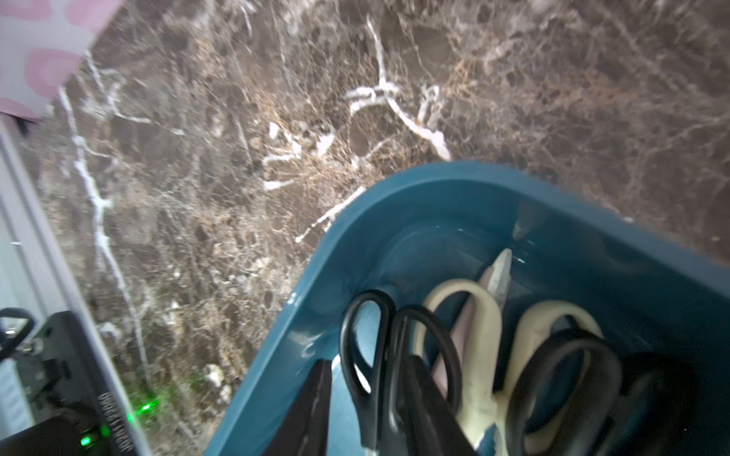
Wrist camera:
distance gripper fingertips→the black scissors at <378, 406>? In cm, please. about 3.6 cm
